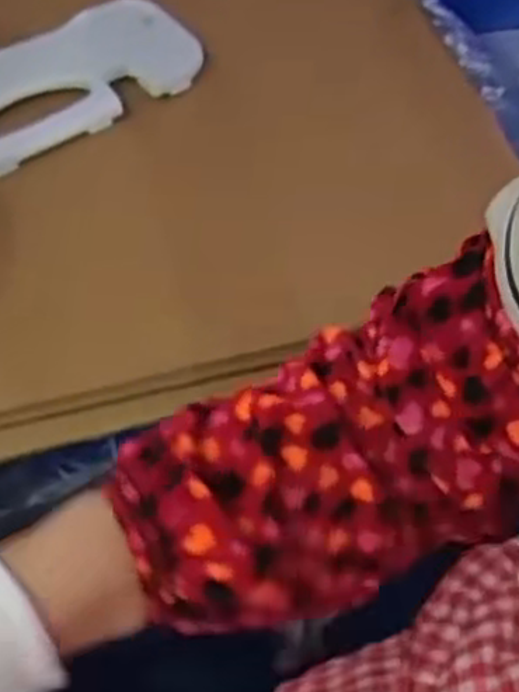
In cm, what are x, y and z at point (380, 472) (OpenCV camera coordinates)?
(4.9, 5.1, 41.3)

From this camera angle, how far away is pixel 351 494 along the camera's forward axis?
40.8cm

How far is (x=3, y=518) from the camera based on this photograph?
0.64 metres

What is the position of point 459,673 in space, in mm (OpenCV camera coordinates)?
(88, 143, 452)

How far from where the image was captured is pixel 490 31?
1.14m

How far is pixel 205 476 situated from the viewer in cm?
38.9

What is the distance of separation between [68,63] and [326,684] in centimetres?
48.3

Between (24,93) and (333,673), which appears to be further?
(24,93)

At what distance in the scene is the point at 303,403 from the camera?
40.6 cm

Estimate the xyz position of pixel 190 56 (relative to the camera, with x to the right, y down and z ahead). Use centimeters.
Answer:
(-5.3, -22.0, 74.5)

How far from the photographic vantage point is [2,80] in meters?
0.72

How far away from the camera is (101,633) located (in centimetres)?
38.2

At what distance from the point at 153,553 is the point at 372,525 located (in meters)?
0.10

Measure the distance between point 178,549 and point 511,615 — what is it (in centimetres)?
18.5

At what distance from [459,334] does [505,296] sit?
29 mm

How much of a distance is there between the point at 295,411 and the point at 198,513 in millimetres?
60

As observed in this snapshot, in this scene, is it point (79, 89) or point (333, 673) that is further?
point (79, 89)

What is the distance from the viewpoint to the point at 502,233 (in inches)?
13.63

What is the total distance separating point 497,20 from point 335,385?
0.85m

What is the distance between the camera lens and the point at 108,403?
579 mm
